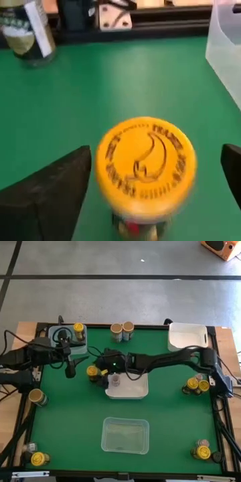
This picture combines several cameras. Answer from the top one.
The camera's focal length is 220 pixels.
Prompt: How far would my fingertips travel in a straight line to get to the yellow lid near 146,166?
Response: 0.3 inches.

